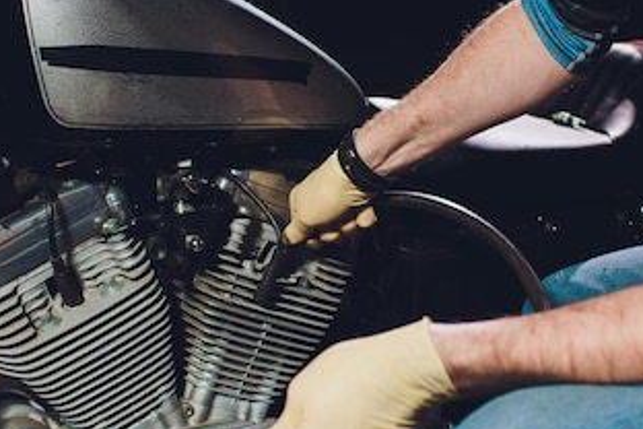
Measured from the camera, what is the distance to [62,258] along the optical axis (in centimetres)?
133

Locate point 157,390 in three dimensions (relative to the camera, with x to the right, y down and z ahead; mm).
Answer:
(-198, 215, 1429)

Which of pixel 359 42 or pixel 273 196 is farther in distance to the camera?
pixel 359 42

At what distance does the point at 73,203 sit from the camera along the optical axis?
134 cm

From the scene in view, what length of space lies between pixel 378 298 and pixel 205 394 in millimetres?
251

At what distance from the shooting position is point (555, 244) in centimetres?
156

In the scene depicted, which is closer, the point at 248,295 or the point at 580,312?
the point at 580,312

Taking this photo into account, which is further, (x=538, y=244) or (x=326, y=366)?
(x=538, y=244)

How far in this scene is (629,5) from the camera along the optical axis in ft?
4.41

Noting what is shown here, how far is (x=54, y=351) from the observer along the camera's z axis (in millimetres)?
1360

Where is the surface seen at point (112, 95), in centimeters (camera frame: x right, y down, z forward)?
(-23, -13, 128)

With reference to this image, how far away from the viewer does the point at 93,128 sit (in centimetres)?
128

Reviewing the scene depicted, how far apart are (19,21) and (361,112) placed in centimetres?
43

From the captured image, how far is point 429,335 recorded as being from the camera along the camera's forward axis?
1.02 metres

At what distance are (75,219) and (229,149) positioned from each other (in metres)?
0.20

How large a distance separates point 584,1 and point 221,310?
22.7 inches

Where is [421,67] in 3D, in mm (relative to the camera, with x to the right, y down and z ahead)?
(339, -500, 3878)

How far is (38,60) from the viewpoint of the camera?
1.25 meters

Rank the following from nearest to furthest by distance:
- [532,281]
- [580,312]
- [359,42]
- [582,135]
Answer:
[580,312] → [532,281] → [582,135] → [359,42]

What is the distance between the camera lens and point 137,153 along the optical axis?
1.35 meters

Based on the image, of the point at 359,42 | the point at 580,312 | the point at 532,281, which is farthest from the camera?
the point at 359,42

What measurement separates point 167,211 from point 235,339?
0.18m

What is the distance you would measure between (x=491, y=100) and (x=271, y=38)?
28 cm
